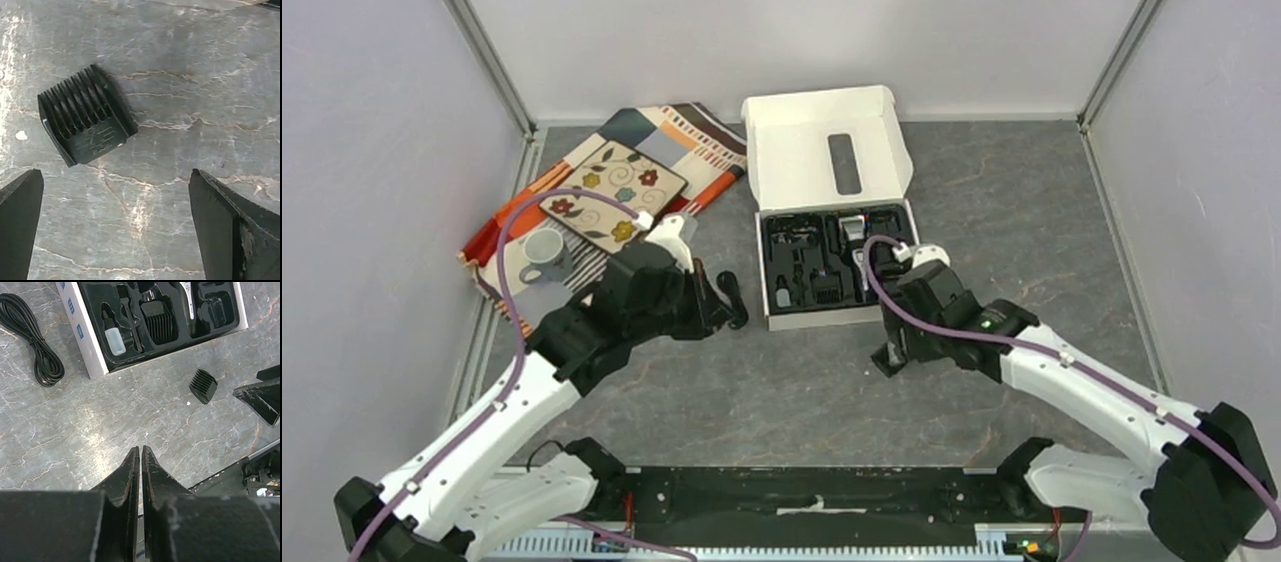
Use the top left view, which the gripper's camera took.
1. How long would a straight line from the spot at pixel (x=258, y=82) to the loose comb seen at (x=87, y=116) be? Roughly is fine. Don't use digits.
one hundred five millimetres
2. From where this photo was taken, how far away is the loose comb seen at (x=87, y=116)? Roughly is fine. Don't use digits.
two hundred five millimetres
3. Is the spot at pixel (x=232, y=13) or is the spot at pixel (x=108, y=220) the farther one from the camera?
the spot at pixel (x=108, y=220)
4. how far apart the spot at pixel (x=155, y=115) and the spot at pixel (x=61, y=79)
Roughly is fine. Don't use digits.
sixty-two millimetres
